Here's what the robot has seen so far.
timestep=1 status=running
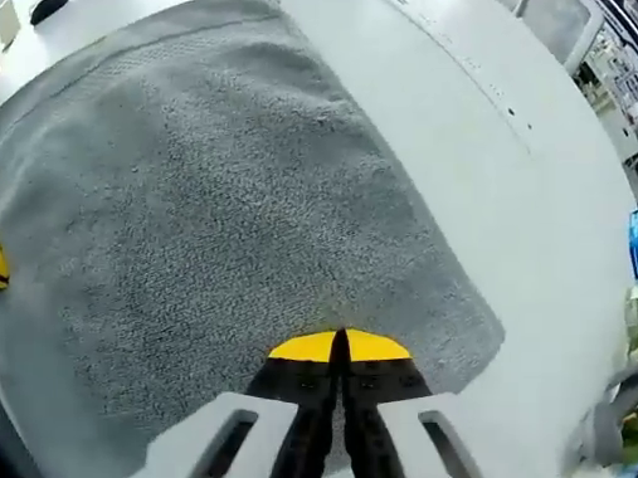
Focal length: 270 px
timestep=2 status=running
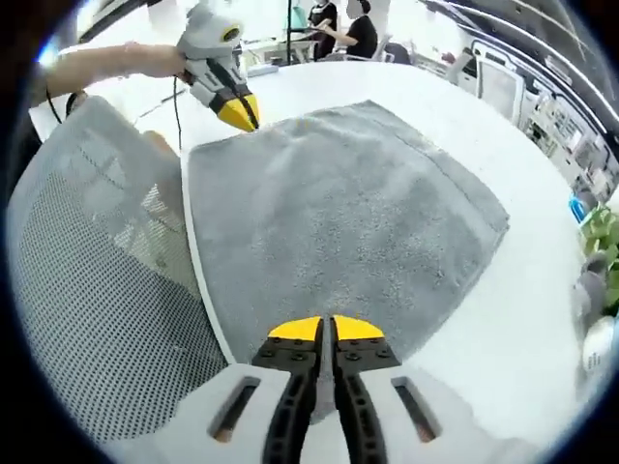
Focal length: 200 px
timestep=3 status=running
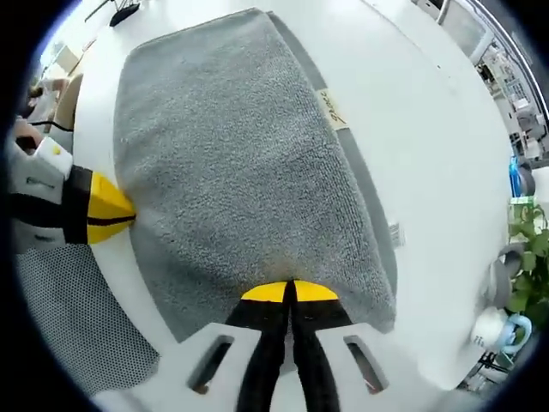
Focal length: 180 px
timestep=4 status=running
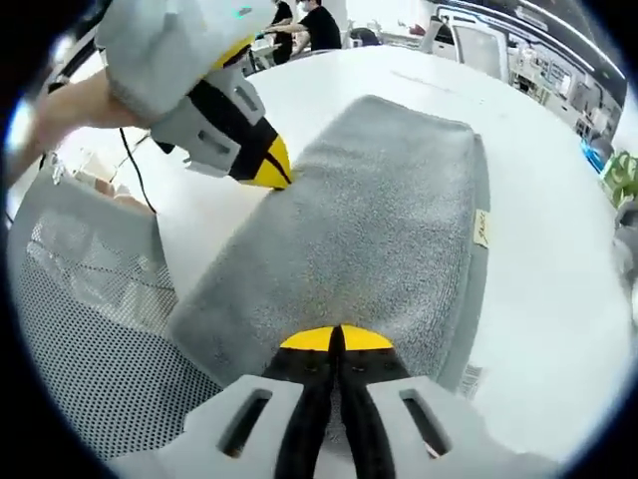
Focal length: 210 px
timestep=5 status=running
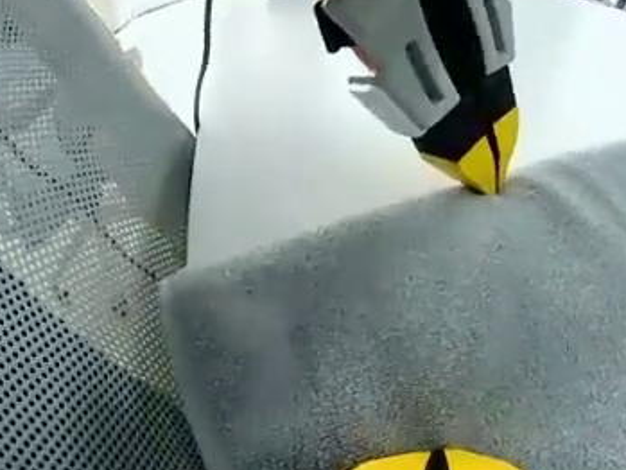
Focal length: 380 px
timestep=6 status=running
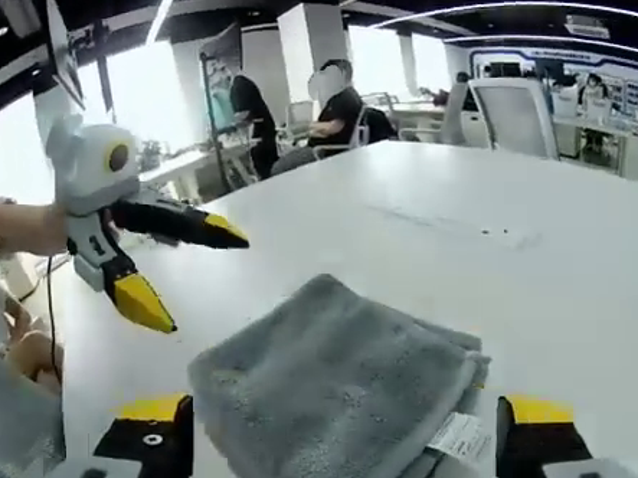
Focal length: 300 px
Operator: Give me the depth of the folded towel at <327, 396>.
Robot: 18.6cm or so.
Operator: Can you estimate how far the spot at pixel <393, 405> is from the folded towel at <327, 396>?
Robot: Roughly 4.5cm.
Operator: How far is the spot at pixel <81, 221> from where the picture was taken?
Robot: It's roughly 18.6cm from the lens.
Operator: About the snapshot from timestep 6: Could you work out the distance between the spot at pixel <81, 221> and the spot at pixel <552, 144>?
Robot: 116.8cm or so.
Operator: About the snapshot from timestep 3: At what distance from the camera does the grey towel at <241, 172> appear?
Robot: The depth is 10.9cm.
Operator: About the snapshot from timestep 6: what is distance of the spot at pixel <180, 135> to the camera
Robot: 410.0cm.
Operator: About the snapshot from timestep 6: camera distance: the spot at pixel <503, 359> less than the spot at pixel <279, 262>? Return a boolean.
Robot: true
